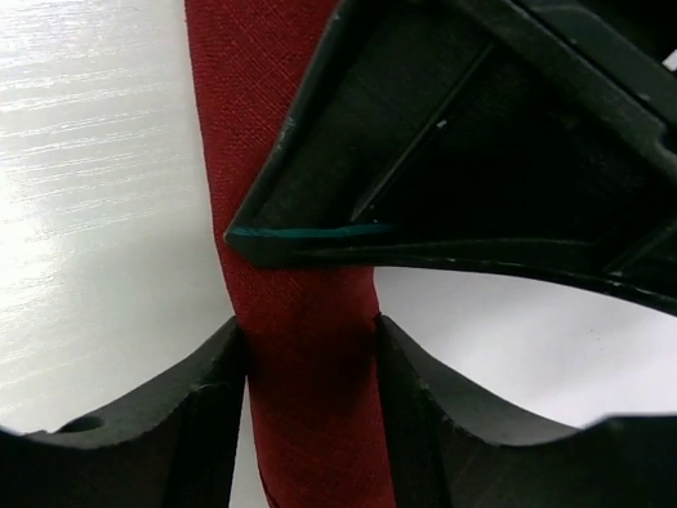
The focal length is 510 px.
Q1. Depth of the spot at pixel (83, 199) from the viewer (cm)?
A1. Around 13 cm.

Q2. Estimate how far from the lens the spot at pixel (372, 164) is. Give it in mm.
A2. It's 102 mm away.

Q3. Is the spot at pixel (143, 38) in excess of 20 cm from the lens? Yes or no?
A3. no

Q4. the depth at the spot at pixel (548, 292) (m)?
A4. About 0.22 m from the camera.

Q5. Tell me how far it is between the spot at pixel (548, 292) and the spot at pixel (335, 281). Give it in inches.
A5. It's about 5 in.

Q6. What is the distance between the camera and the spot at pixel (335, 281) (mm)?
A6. 133 mm.

